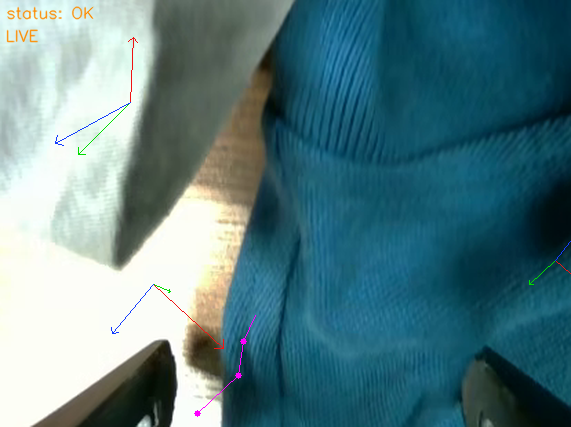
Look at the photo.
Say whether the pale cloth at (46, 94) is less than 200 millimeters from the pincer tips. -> Yes.
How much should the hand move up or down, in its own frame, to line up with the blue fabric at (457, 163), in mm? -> It's 41 millimeters up.
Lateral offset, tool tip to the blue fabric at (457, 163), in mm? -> 27 millimeters to the right.
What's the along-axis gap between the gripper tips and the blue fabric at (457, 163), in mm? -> The blue fabric at (457, 163) is 11 millimeters ahead.
